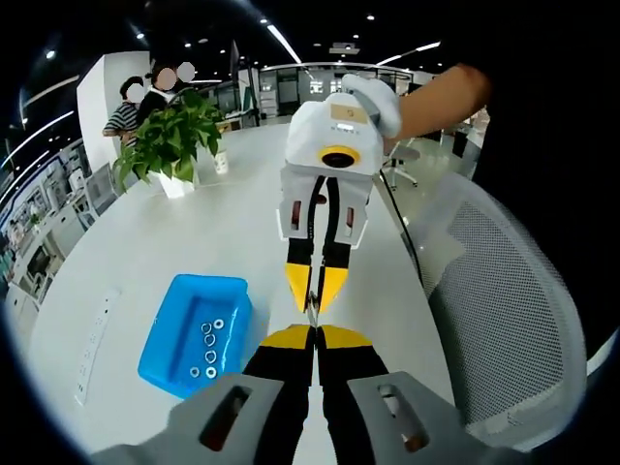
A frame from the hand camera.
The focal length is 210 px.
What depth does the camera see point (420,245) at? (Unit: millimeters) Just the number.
339

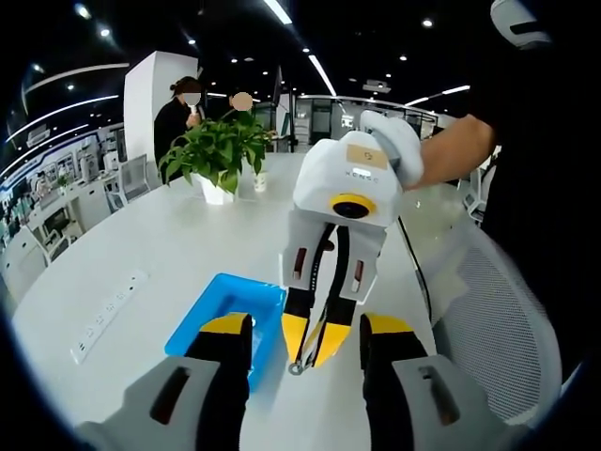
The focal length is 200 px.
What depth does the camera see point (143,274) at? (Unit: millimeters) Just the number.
335

